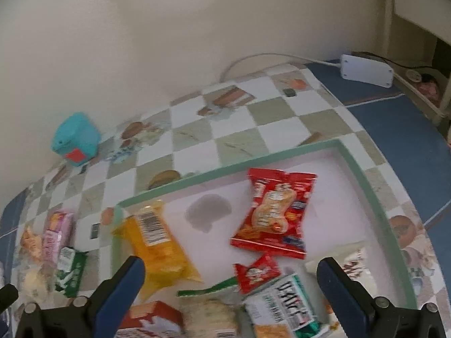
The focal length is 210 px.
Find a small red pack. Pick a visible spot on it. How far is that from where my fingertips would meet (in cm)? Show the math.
Where the fingertips would meet: pixel (231, 254), depth ≈ 12.9 cm
Small red pack: pixel (255, 271), depth ≈ 17.5 cm
Forward = object depth - fingertip depth = 17.5 - 12.9 = 4.6 cm
Right of the fingertips ≈ 2.2 cm
Down from the fingertips ≈ 2.9 cm
Distance = √(forward² + right² + down²) = √(4.6² + 2.2² + 2.9²) = 5.9 cm
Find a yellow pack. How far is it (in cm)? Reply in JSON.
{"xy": [157, 246], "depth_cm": 18.3}
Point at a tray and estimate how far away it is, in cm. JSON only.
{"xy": [353, 169], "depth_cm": 20.4}
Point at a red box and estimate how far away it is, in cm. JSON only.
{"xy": [147, 323], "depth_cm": 14.7}
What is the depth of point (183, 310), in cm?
16.8
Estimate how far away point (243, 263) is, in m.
0.20
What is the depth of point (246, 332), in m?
0.16
